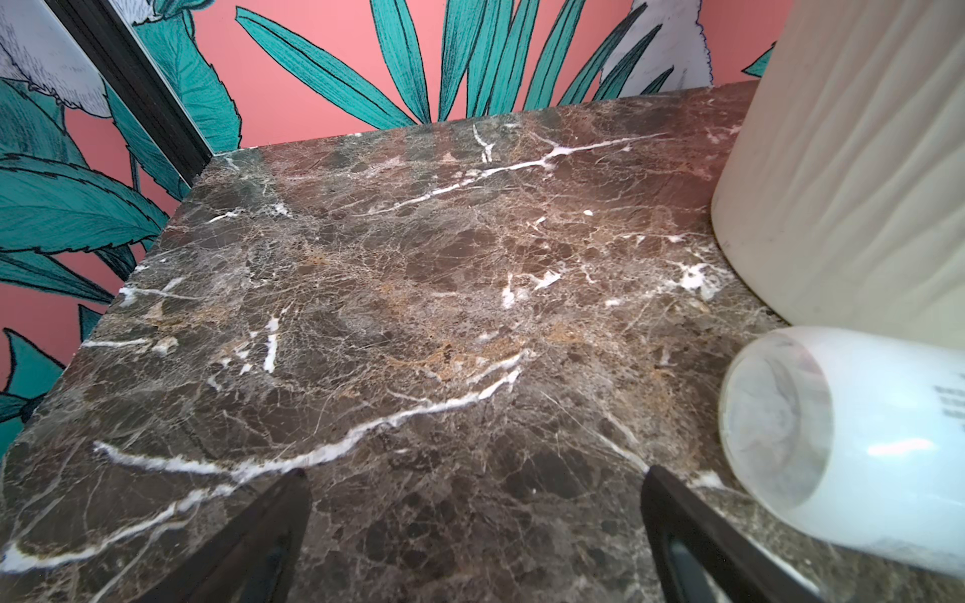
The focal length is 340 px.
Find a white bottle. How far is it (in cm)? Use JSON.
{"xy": [842, 407], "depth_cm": 9.8}
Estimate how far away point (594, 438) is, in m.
0.16
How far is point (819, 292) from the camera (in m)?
0.17
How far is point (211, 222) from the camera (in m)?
0.29
